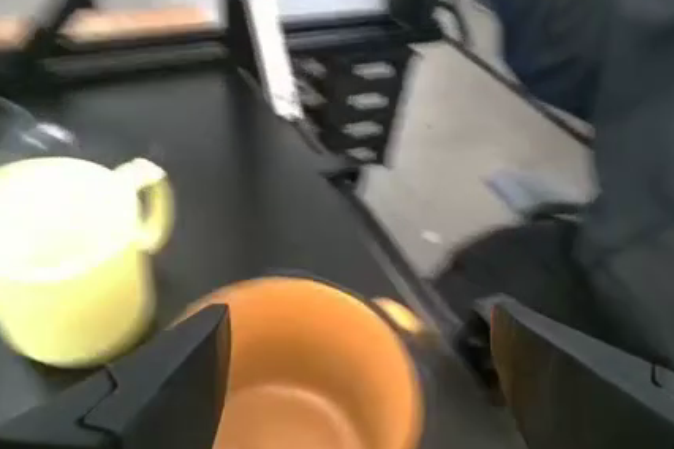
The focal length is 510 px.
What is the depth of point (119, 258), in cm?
26.3
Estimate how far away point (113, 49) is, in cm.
55.9
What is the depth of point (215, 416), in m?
0.094
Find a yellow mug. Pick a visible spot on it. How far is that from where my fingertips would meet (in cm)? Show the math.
Where the fingertips would meet: at (364, 330), depth: about 11.0 cm
Yellow mug: at (45, 230), depth: about 25.4 cm
Forward = object depth - fingertip depth = 25.4 - 11.0 = 14.4 cm
Right of the fingertips: about -14.6 cm
Down from the fingertips: about -2.4 cm
Total distance = sqrt(forward^2 + right^2 + down^2) = sqrt(14.4^2 + (-14.6)^2 + (-2.4)^2) = 20.6 cm
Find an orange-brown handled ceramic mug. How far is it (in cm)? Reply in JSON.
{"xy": [283, 416], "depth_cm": 25.6}
